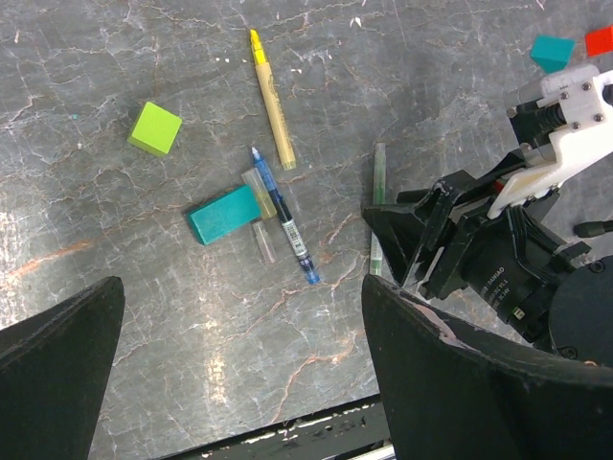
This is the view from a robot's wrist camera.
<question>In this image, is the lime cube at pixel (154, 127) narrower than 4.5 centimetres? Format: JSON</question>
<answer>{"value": true}</answer>
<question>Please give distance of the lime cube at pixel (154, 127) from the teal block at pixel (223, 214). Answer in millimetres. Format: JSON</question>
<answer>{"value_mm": 76}</answer>
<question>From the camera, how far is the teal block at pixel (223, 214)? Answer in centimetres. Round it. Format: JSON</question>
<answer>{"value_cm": 30}</answer>
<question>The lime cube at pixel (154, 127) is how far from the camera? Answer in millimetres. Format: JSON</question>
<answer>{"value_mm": 261}</answer>
